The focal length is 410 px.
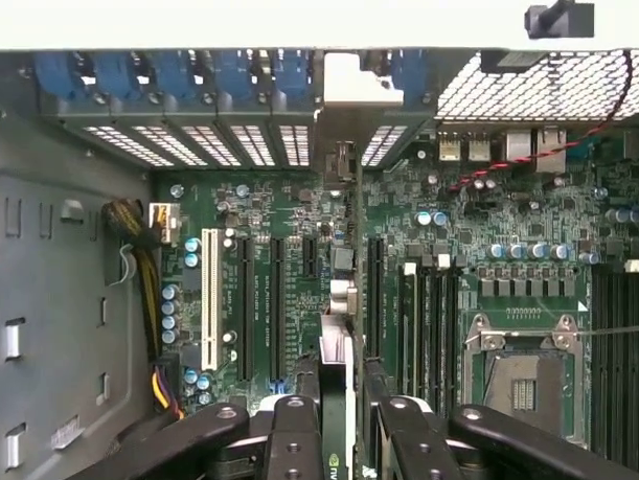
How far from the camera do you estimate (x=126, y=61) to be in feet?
0.451

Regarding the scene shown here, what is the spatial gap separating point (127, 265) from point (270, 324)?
92 millimetres

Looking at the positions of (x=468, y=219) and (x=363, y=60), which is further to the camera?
(x=468, y=219)

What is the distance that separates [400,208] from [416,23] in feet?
0.512

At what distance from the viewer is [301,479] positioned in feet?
0.233

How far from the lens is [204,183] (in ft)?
0.858

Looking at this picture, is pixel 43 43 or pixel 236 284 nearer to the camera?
pixel 43 43

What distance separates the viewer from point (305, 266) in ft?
0.829

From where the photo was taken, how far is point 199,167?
25.3 centimetres

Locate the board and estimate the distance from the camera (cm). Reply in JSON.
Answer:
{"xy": [293, 218], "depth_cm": 26.2}

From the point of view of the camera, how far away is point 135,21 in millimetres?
112

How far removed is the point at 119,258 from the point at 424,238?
0.179 metres

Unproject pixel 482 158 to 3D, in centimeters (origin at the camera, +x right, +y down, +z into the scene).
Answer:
(9.8, -4.9, 24.8)

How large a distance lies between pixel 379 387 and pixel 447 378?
15.6 centimetres

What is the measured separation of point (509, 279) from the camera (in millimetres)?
262

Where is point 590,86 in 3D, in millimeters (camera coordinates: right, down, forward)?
(116, -66, 178)

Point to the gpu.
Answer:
(336, 393)

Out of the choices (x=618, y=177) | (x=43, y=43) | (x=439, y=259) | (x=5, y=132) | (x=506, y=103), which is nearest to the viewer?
(x=43, y=43)

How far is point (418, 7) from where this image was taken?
4.49 inches
